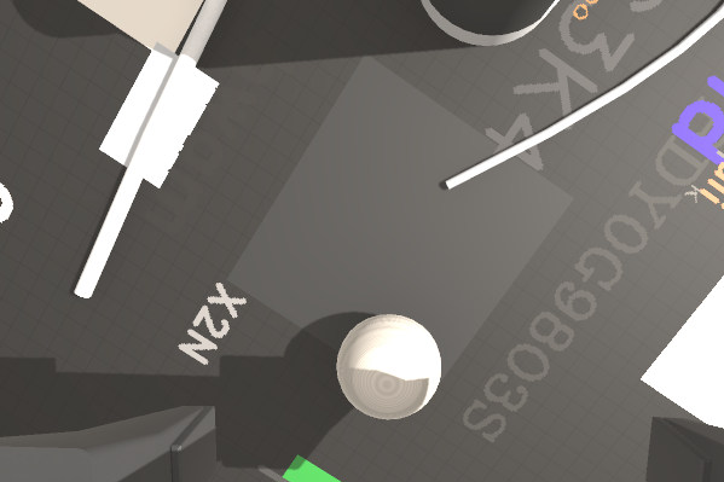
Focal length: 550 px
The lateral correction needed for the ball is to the left.
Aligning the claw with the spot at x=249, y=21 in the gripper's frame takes 6.4 centimetres left and 12.3 centimetres up.
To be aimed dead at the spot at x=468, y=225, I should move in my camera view up.
